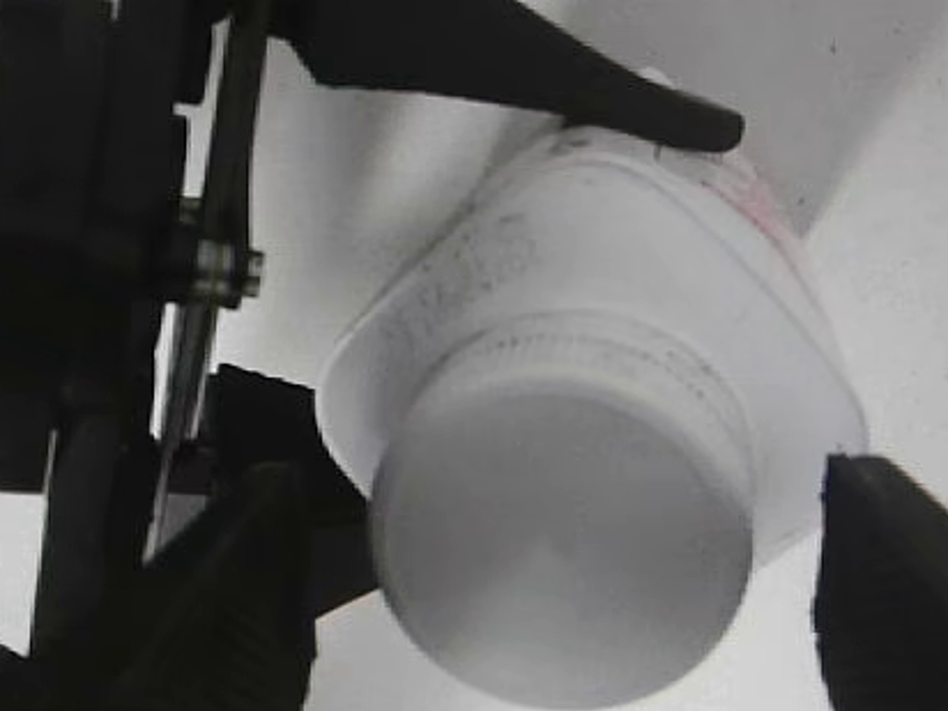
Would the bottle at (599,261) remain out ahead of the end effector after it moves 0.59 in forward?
Yes.
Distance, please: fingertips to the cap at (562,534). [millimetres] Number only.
5
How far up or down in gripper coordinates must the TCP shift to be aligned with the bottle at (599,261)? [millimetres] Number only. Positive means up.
22
